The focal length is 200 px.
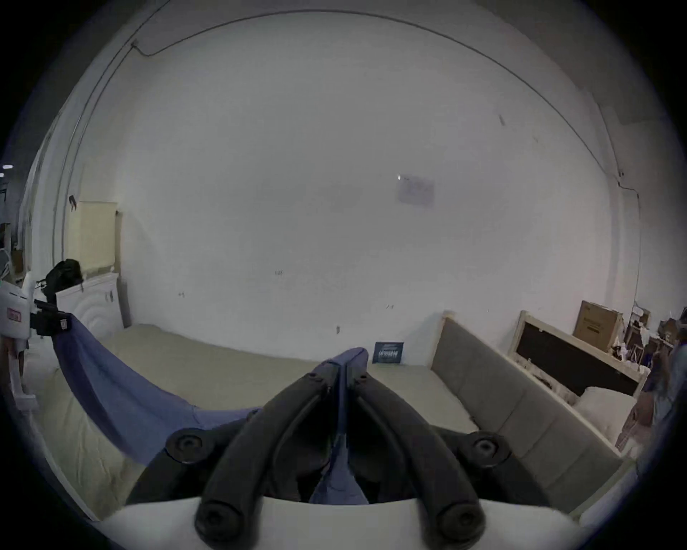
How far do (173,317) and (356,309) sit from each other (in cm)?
117.7

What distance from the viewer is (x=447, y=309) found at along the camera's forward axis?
1.131 metres

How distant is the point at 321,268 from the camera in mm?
1028

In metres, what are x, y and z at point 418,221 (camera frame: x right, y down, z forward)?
(0.405, -0.294, 1.027)

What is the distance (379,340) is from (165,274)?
1.378 meters

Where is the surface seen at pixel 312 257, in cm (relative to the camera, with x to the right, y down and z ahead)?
(-15.7, -9.1, 101.6)

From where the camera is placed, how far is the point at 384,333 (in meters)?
1.118

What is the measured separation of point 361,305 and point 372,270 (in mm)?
197

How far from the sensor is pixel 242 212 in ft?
3.084

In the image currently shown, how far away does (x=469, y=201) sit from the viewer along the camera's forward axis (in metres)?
1.028

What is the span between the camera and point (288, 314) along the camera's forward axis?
1.054m

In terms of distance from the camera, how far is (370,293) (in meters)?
1.073

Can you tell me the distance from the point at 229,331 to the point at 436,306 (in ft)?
4.017

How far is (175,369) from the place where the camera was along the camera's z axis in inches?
27.26

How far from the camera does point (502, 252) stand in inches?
43.60

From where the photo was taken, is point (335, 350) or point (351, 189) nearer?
point (351, 189)

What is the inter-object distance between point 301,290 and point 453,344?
2.753 ft

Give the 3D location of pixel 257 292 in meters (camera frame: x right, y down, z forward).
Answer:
(-0.460, 0.087, 1.019)

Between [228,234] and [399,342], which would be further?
[399,342]

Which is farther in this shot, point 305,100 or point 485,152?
point 485,152

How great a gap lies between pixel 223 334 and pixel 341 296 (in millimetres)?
742
